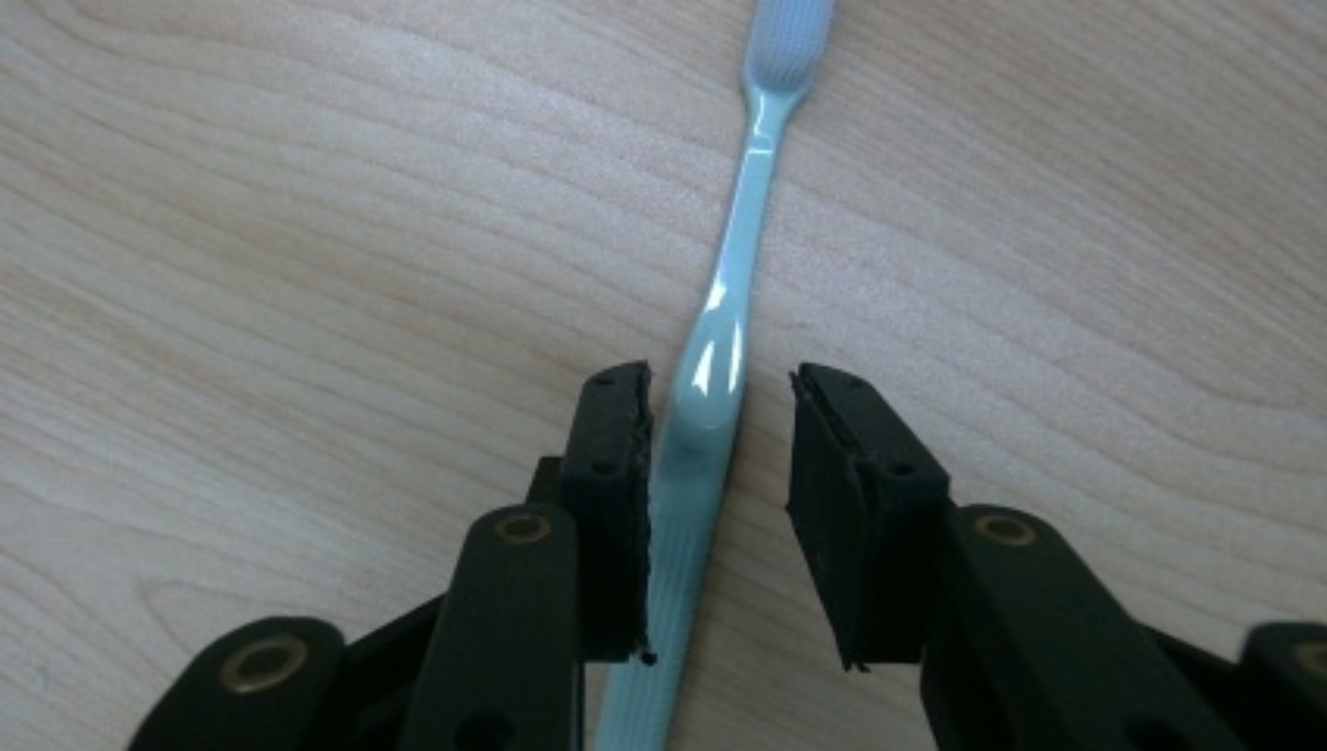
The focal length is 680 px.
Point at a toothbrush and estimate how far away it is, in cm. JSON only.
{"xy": [643, 696], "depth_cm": 11.2}
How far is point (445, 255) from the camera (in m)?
0.124
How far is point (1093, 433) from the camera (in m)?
0.121
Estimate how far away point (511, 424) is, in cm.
12.5
